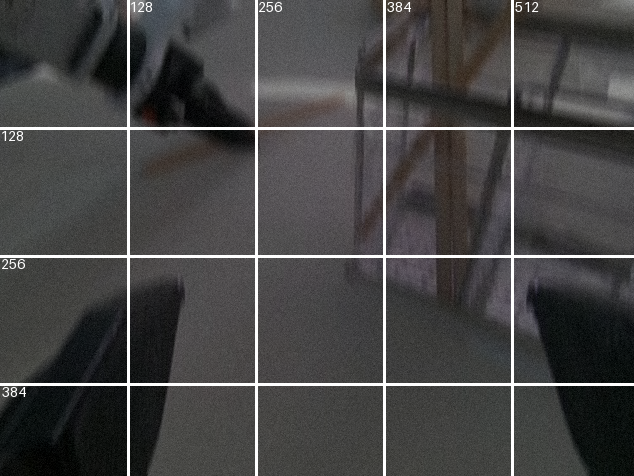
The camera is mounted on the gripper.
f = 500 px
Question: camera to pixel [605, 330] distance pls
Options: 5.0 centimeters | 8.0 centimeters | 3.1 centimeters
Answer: 8.0 centimeters

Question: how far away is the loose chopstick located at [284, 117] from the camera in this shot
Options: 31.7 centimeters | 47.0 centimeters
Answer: 47.0 centimeters

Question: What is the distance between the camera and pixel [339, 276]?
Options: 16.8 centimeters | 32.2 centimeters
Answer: 32.2 centimeters

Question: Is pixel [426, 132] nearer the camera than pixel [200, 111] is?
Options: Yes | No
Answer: Yes

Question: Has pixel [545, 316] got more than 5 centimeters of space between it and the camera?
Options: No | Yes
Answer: Yes

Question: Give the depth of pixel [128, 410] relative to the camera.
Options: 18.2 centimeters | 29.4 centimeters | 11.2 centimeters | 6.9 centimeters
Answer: 6.9 centimeters

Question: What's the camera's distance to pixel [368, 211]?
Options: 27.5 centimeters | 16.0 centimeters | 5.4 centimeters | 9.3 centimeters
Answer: 27.5 centimeters

